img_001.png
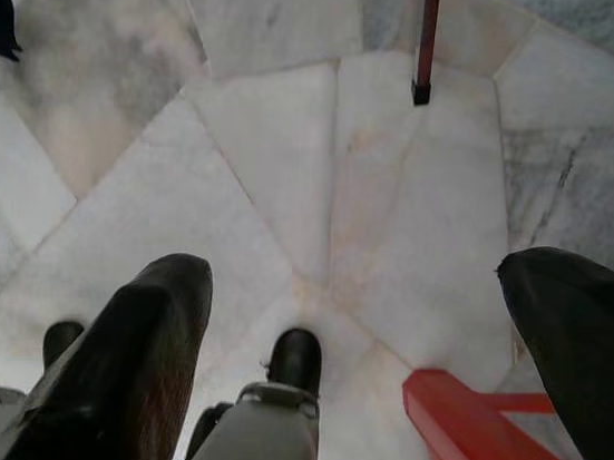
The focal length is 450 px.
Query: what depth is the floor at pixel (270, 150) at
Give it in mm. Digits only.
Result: 681
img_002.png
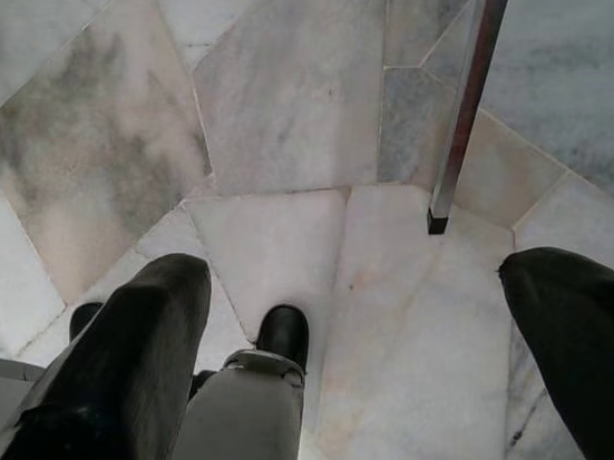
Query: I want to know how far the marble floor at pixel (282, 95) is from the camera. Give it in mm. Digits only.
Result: 667
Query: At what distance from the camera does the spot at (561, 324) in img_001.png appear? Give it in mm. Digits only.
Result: 83
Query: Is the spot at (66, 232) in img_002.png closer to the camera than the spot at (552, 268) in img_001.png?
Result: no
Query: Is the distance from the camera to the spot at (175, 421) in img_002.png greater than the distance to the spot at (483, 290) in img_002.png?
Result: no
